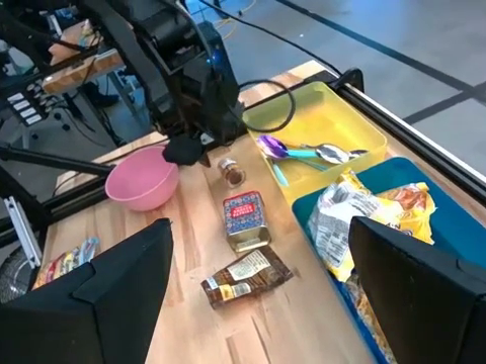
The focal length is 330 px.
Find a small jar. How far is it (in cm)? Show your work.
Position in the image: (233, 173)
Edges: (225, 159), (239, 184)
Size in the image = sqrt((239 - 225)**2 + (184 - 159)**2) = 29 px
Physical size ~ 5.6 cm
Distance from the camera = focal length * physical size / size in the image = 330 * 5.6 / 29 = 63.7 cm
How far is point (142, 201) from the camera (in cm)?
61.4
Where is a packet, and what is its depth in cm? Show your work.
Position in the image: (257, 272)
Edges: (208, 296), (280, 260)
Size in the image = sqrt((280 - 208)**2 + (296 - 260)**2) = 80 px
Physical size ~ 12.0 cm
Distance from the camera = focal length * physical size / size in the image = 330 * 12.0 / 80 = 49.5 cm
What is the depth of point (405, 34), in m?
2.444
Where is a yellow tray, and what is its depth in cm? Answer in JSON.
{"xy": [327, 121], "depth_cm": 69.1}
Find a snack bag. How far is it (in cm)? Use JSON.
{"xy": [411, 195], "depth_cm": 42.5}
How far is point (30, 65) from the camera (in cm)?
178.8
